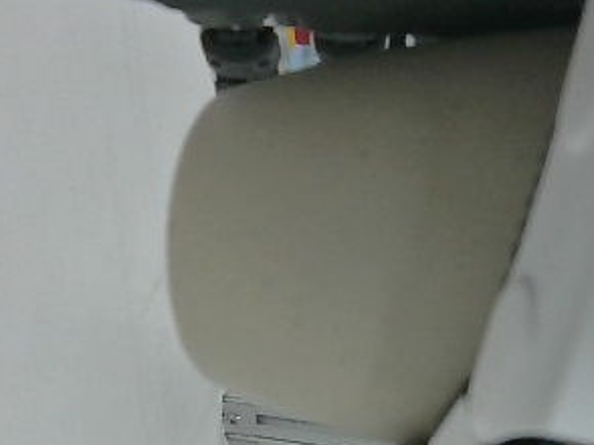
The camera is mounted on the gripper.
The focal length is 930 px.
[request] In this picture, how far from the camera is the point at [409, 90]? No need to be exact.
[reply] Looking through the camera, the point at [409, 90] is about 0.11 meters away.
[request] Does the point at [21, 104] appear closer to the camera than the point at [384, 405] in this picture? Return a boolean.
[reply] False
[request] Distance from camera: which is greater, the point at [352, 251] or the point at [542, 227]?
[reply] Between the point at [352, 251] and the point at [542, 227], the one lying at greater depth is the point at [352, 251].
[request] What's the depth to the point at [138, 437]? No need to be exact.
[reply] The distance between the lens and the point at [138, 437] is 0.54 meters.
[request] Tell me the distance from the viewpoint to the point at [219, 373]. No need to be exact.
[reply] Measured from the camera, the point at [219, 373] is 0.13 meters away.
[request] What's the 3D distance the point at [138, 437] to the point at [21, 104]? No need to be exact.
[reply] The vector from the point at [138, 437] to the point at [21, 104] has a length of 0.23 meters.
